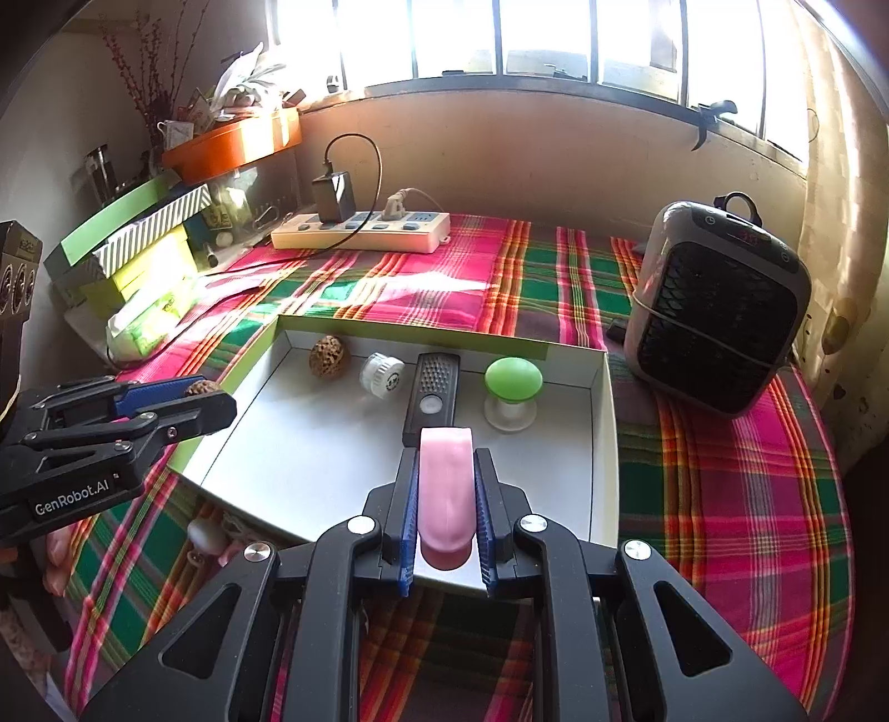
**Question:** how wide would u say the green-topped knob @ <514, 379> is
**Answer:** Approximately 32 millimeters.

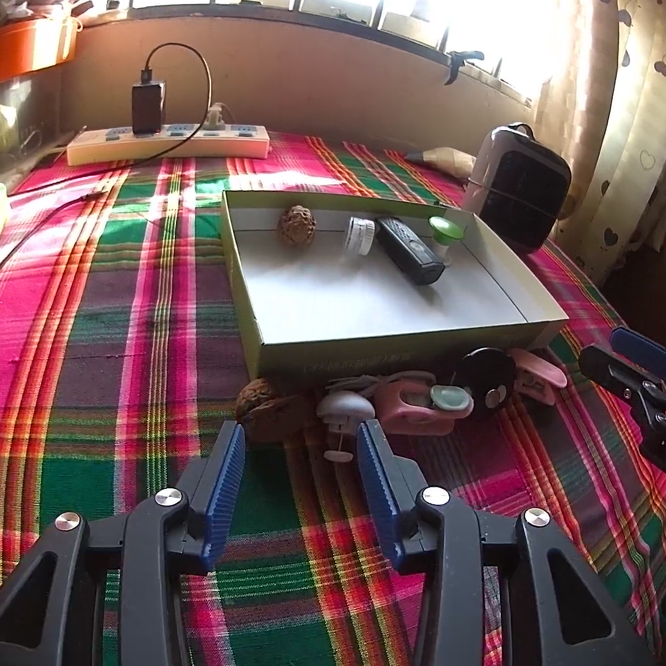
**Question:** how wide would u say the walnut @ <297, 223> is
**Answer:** Approximately 26 millimeters.

